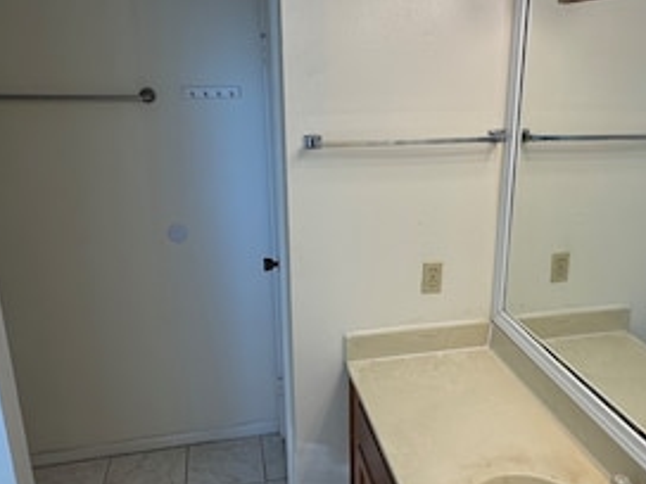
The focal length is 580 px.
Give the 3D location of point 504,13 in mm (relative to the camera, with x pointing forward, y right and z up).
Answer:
(1703, 558, 685)

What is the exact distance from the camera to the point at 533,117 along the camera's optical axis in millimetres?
1698

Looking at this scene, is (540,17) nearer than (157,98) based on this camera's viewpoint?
Yes

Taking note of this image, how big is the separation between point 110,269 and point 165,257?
0.72ft

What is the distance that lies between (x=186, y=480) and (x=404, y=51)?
1997 millimetres

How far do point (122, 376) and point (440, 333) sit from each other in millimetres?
1477

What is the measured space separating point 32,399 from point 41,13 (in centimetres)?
157

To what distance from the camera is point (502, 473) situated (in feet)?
4.47

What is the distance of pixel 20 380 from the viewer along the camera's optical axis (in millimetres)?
2598

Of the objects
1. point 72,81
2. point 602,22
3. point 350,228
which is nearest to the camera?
point 602,22

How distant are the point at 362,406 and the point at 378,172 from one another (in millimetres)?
712

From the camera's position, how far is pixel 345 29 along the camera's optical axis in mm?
1658

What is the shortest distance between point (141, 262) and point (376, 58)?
4.48ft

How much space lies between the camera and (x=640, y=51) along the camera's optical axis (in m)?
1.40

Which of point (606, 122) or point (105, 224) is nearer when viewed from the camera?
point (606, 122)

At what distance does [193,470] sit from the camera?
2.64 metres

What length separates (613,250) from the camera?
152cm

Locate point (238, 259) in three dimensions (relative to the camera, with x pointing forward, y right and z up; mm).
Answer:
(2574, -337, -78)

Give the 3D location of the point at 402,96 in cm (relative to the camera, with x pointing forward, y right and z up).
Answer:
(173, 25, 44)

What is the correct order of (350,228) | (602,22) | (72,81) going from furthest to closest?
(72,81)
(350,228)
(602,22)

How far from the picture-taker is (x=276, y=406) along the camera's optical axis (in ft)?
9.30

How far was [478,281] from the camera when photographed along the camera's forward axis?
196cm

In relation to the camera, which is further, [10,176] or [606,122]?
[10,176]
